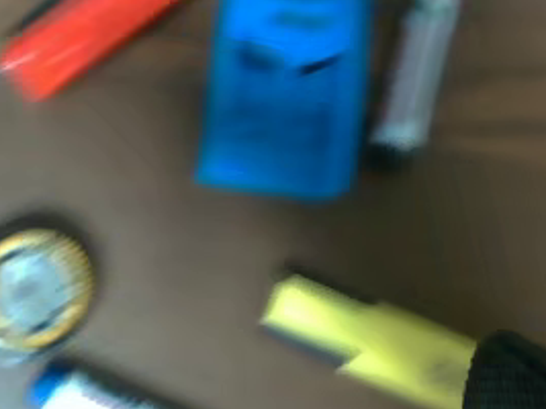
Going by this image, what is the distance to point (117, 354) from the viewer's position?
243mm

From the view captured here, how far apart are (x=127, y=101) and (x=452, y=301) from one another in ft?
0.484

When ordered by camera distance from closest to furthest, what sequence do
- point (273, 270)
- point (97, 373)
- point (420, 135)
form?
1. point (97, 373)
2. point (273, 270)
3. point (420, 135)

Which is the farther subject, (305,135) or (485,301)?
(485,301)

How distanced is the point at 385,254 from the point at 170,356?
0.092 metres

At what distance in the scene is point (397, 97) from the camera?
0.878 feet

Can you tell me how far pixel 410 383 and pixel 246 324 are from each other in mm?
61

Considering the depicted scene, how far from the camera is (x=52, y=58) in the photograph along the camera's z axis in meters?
0.219

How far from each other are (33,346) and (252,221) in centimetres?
9.3

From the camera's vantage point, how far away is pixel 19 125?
24.2cm

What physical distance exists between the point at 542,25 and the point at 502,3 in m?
0.020

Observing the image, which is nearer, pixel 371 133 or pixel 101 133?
pixel 101 133

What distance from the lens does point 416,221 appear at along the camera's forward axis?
0.908 feet

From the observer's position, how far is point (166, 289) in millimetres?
250

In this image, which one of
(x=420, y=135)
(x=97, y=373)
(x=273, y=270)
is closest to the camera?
(x=97, y=373)

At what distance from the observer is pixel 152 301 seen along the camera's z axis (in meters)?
0.248

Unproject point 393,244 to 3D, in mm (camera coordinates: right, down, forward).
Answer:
(45, 15, 273)

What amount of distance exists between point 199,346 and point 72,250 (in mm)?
59

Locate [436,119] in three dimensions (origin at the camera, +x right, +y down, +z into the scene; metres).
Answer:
(0.065, -0.035, 0.284)

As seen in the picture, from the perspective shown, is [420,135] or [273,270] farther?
[420,135]

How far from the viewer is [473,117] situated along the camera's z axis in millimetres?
288

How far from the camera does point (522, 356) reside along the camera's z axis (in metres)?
0.092

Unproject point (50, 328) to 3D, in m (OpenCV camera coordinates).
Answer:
(-0.079, 0.044, 0.229)
